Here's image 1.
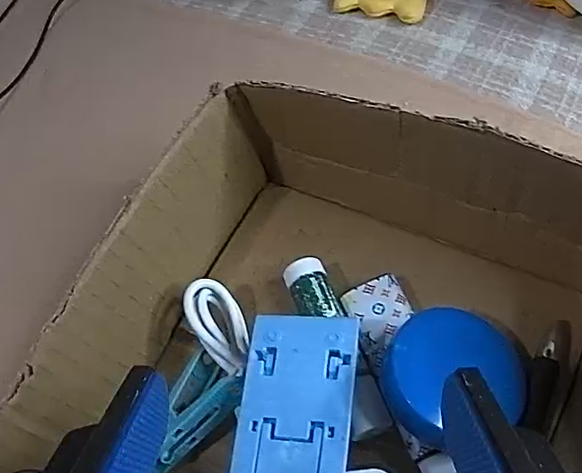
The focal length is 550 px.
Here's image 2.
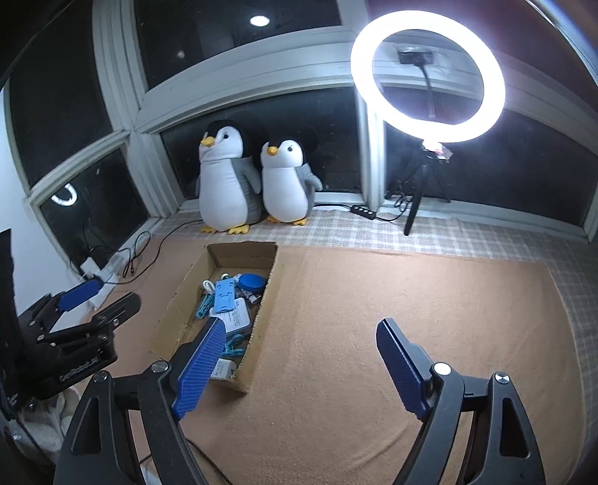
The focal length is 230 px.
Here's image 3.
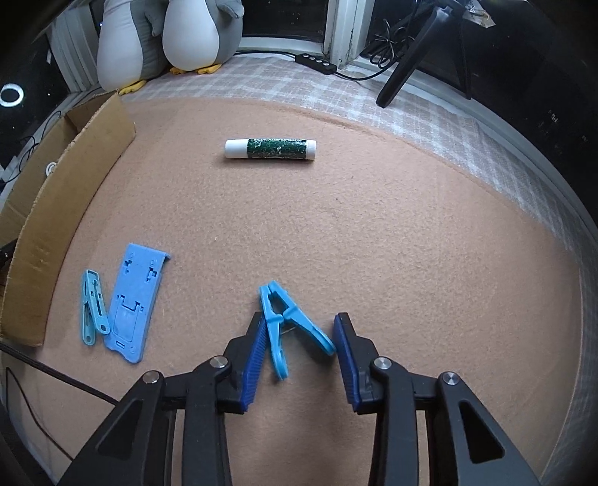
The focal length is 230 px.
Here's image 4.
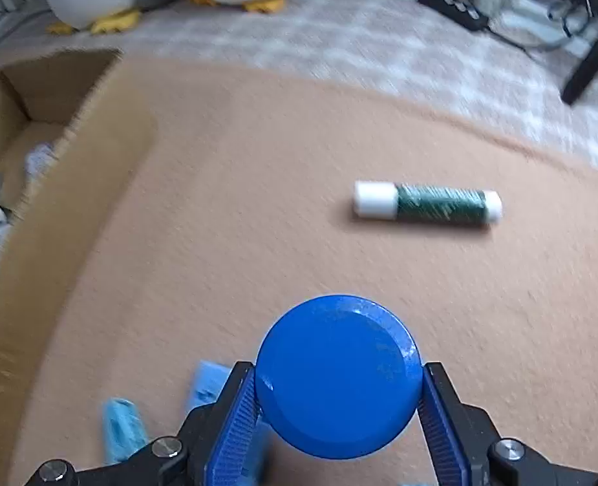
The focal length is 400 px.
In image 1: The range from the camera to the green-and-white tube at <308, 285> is 0.204 m.
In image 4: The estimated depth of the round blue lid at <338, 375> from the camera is 0.109 m.
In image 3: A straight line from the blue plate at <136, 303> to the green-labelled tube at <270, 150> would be 0.144 m long.
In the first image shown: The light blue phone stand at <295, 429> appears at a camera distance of 0.168 m.
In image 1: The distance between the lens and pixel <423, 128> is 0.181 m.
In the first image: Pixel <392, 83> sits 0.277 m from the camera.
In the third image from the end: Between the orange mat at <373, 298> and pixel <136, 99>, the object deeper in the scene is pixel <136, 99>.
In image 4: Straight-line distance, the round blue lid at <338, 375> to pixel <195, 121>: 0.194 m.
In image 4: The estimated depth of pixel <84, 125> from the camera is 0.168 m.
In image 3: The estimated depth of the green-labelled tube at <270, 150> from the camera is 0.158 m.
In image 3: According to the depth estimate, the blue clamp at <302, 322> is 0.117 m from the camera.
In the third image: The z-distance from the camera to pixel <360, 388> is 0.068 m.
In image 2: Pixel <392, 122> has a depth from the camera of 0.358 m.
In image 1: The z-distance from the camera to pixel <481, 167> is 0.180 m.
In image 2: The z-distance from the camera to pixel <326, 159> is 0.560 m.
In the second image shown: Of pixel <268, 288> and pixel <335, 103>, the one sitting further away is pixel <335, 103>.
